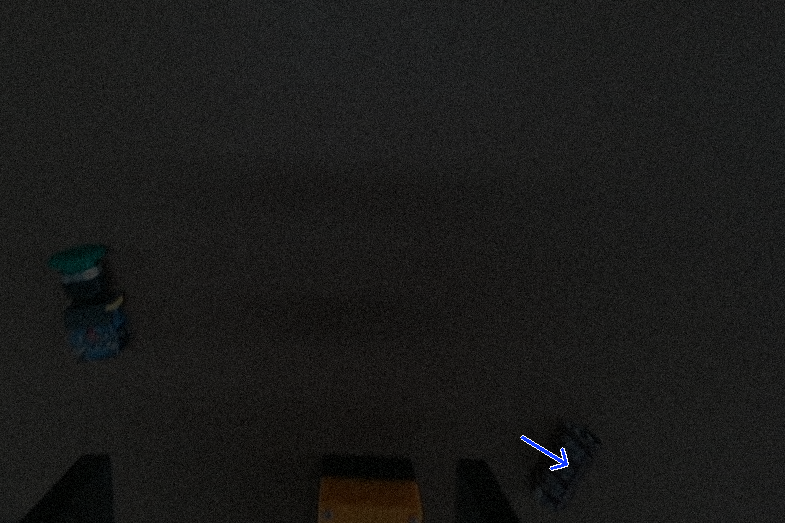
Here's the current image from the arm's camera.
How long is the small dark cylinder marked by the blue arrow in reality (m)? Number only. 0.067
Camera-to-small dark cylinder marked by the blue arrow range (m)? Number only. 0.434
